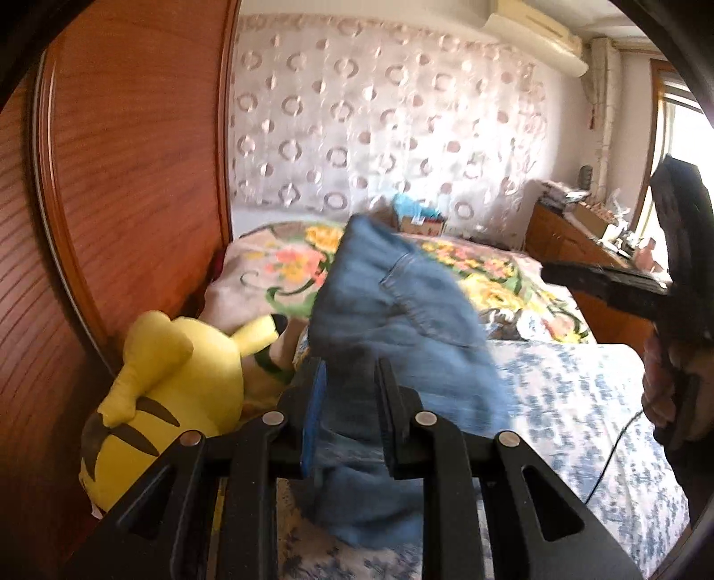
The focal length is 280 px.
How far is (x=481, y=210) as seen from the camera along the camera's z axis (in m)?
1.75

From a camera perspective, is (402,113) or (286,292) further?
(402,113)

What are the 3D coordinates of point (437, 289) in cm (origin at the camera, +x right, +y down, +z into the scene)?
(6.9, -0.9, 21.6)

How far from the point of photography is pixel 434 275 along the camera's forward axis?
224 millimetres

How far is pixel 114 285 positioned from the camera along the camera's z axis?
0.39 m

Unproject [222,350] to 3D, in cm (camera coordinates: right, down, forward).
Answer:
(-19.7, 7.7, 38.5)

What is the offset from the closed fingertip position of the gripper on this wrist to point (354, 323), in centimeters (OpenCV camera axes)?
(0.3, -1.7, 7.4)

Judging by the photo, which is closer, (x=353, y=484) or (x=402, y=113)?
(x=353, y=484)

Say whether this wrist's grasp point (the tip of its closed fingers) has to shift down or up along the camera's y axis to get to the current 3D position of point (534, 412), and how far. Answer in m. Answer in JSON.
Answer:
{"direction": "down", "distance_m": 0.088}

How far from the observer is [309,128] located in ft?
4.81

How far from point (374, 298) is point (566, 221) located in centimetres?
196.9

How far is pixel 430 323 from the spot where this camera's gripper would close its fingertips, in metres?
0.09

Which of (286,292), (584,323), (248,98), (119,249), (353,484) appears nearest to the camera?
(353,484)

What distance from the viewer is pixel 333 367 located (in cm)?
18.5

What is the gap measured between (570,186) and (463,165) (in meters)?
0.95

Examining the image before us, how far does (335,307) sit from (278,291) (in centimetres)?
47.9

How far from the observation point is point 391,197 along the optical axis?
1754 millimetres

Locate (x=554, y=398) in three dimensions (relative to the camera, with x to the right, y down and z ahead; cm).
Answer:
(24.4, 11.8, 25.0)

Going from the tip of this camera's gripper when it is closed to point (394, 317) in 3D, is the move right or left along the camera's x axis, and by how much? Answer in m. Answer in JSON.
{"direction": "right", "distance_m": 0.032}

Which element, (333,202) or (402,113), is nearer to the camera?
(402,113)

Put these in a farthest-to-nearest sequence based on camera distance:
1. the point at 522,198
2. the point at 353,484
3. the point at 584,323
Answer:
the point at 522,198, the point at 584,323, the point at 353,484

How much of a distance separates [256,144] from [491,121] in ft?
5.16

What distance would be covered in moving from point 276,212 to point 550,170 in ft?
6.84

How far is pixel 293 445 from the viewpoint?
0.236 feet

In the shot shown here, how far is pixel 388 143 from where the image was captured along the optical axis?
153.8 cm

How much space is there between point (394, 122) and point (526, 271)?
3.857ft

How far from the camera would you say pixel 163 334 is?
0.30 meters
